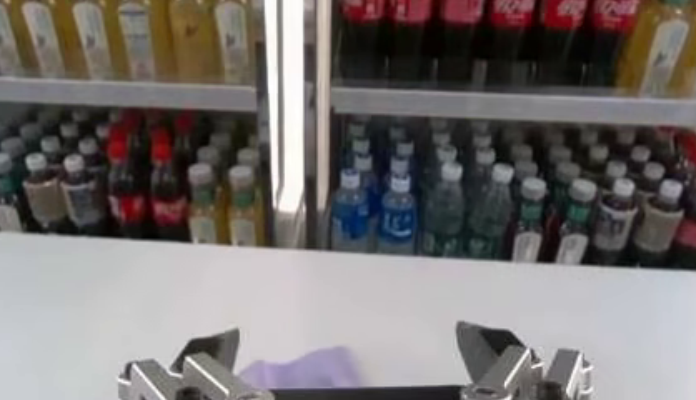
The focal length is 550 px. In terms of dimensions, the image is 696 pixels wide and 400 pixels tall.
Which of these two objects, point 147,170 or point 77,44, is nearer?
point 77,44

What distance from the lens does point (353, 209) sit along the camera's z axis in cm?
92.5

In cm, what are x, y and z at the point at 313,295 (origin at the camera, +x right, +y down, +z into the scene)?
(-2.0, 5.5, 31.2)

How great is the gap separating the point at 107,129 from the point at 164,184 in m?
0.225

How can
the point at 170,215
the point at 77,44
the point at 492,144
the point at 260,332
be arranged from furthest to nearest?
the point at 492,144
the point at 170,215
the point at 77,44
the point at 260,332

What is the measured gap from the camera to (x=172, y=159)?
3.020 ft

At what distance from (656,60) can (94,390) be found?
2.767 ft

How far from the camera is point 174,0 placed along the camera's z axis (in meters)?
0.806

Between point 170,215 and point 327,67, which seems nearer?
point 327,67

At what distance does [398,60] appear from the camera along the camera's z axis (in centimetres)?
82.8

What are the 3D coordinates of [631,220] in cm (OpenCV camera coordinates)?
(47.0, 3.5, 90.7)

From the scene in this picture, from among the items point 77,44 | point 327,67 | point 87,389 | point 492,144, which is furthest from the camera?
point 492,144

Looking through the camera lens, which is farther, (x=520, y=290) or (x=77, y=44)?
(x=77, y=44)

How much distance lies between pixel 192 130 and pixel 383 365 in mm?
836

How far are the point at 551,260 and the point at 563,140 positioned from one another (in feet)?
0.827

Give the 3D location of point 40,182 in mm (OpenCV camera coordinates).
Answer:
(-535, -30, 936)

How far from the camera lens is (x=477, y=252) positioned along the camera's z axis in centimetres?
94.8

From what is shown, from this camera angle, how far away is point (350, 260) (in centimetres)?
34.1

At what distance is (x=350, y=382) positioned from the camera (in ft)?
0.848

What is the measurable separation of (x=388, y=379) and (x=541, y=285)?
123 mm

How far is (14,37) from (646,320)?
3.011 ft

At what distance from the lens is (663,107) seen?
805 mm

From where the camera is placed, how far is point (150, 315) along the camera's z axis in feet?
0.962
